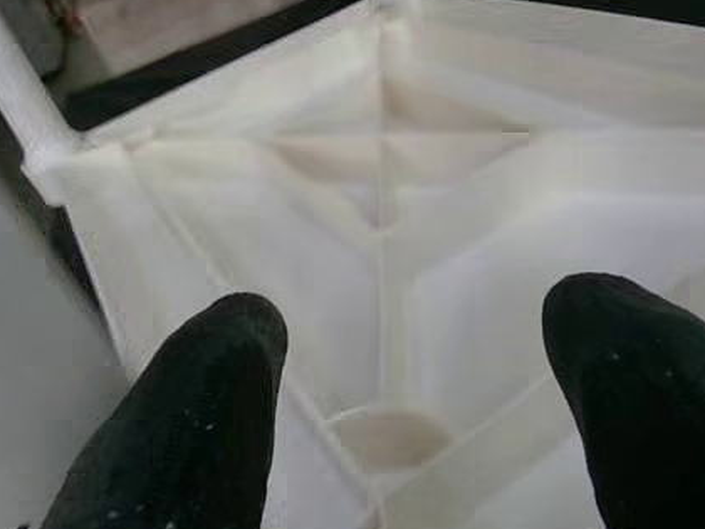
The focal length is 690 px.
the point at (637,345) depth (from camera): 7.6cm
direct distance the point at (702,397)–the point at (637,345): 1.1cm
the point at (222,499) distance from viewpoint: 6.9cm
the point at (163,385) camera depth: 7.4cm
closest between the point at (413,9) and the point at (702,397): The point at (702,397)
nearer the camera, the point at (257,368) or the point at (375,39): The point at (257,368)
